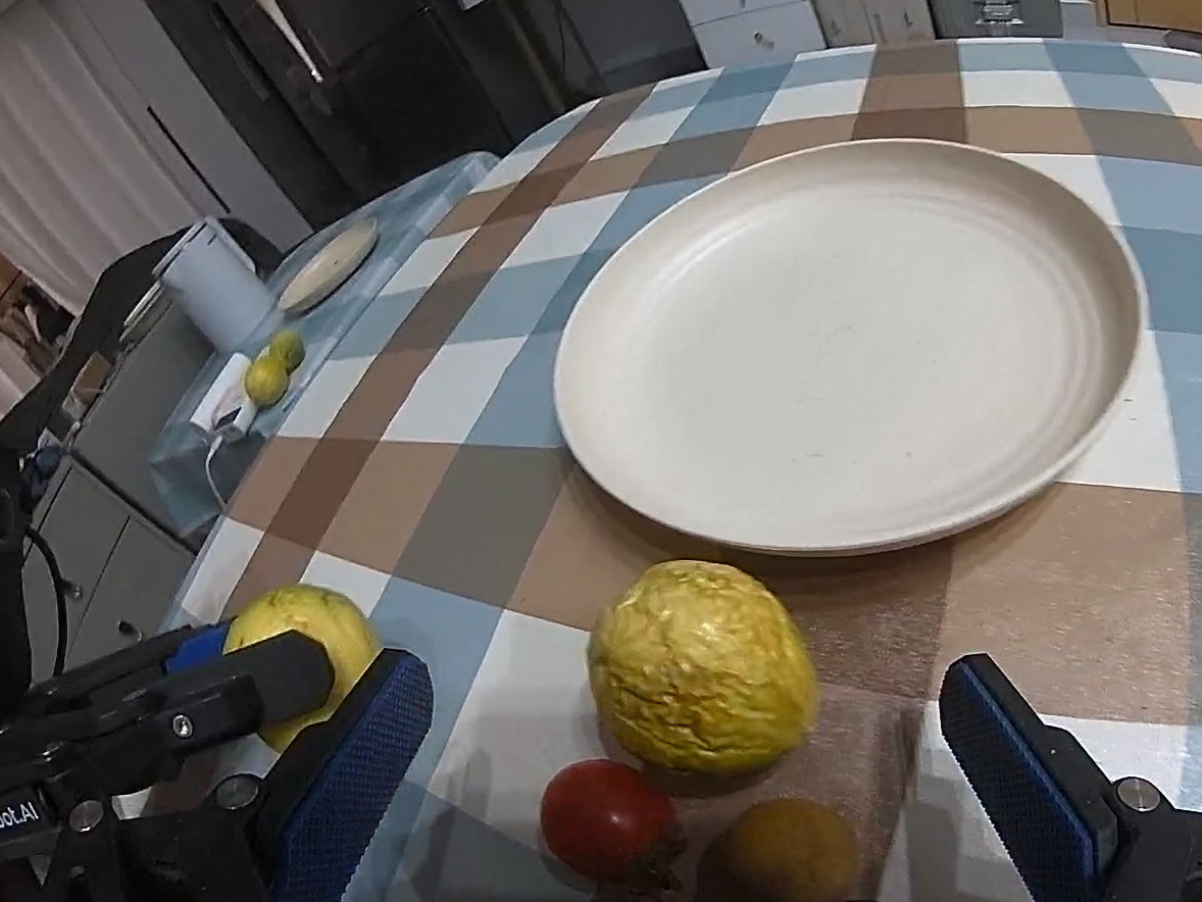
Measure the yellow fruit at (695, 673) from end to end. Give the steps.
True span ≈ 4.3 cm
Edge pixels: (607, 722), (791, 620)
Apparent span = √((791 − 607)² + (722 − 620)²) = 210 px
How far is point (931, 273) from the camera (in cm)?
20.5
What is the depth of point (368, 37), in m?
1.481
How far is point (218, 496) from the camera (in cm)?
61.5
